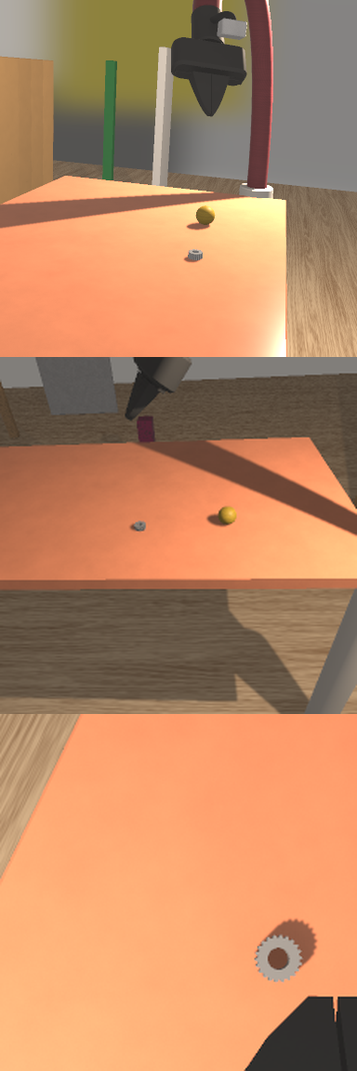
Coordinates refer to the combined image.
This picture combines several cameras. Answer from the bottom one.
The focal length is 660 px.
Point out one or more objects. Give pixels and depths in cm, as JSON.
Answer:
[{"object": "gear", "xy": [291, 958], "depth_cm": 34.6}]

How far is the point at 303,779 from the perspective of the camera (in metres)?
0.363

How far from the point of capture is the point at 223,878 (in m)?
0.362

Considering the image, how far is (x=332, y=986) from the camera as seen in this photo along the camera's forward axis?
35.4 cm

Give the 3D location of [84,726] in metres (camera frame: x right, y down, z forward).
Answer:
(-0.051, -0.091, 0.374)

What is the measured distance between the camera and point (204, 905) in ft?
1.187

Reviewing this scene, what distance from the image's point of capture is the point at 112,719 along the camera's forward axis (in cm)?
37.3

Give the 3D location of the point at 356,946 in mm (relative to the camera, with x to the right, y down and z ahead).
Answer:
(97, 30, 354)

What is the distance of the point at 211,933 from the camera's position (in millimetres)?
360

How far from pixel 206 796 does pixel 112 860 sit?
6.2 centimetres

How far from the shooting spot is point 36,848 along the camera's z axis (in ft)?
1.214

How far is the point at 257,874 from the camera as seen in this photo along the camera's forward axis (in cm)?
36.1
